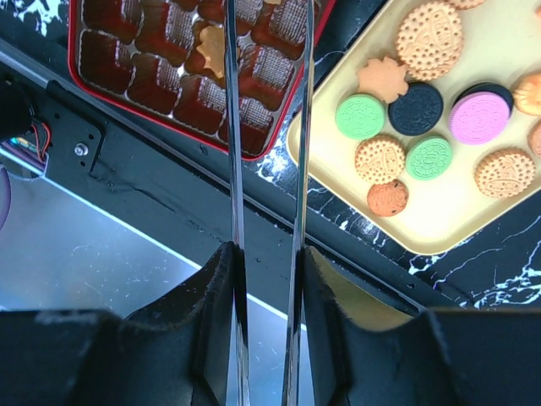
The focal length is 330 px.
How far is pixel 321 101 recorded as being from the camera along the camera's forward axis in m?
0.307

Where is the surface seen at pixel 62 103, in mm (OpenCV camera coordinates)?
(-224, -109, 348)

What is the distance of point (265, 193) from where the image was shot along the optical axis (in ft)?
1.278

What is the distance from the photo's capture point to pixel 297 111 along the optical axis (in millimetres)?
312

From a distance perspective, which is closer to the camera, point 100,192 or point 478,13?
point 478,13

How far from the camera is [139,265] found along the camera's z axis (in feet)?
1.519

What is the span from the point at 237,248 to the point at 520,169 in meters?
0.295

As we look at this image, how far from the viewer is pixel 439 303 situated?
1.404 feet

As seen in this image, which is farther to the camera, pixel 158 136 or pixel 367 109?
pixel 158 136

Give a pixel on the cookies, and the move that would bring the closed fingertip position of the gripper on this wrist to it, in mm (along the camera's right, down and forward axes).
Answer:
(416,109), offset (125, -104, 136)

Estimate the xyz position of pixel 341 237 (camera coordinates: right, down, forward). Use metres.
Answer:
(0.082, 0.037, 0.403)

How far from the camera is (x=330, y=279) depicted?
9.9cm

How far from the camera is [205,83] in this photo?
0.309 meters

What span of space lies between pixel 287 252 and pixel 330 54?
228 mm

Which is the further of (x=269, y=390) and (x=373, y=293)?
(x=269, y=390)

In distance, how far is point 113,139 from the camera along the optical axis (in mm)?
367

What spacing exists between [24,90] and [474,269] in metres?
0.531

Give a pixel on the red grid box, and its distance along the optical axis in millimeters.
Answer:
[161, 59], 275 millimeters

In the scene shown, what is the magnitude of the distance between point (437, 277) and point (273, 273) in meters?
0.201
